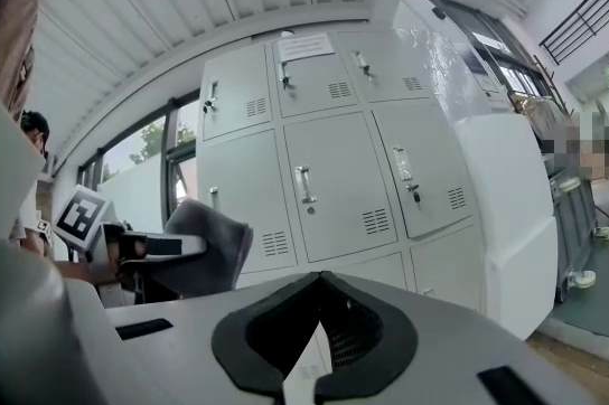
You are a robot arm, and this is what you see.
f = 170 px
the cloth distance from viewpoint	19.1 cm.
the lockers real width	25.5 cm.
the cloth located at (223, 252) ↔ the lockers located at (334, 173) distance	35.7 cm.
